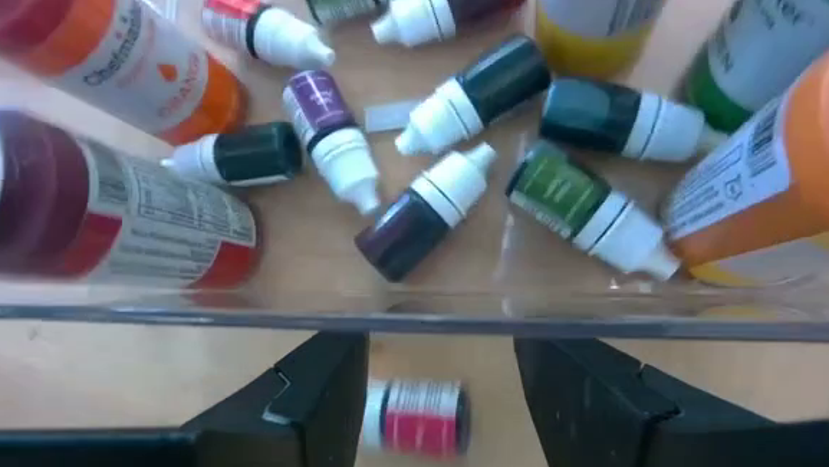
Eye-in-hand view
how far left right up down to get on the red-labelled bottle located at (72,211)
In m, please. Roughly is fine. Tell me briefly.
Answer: 0.08 m left and 0.03 m up.
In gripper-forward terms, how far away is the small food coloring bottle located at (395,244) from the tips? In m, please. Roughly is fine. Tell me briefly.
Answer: About 0.03 m, forward only.
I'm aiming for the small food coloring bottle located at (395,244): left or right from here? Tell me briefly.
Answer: My answer: left.
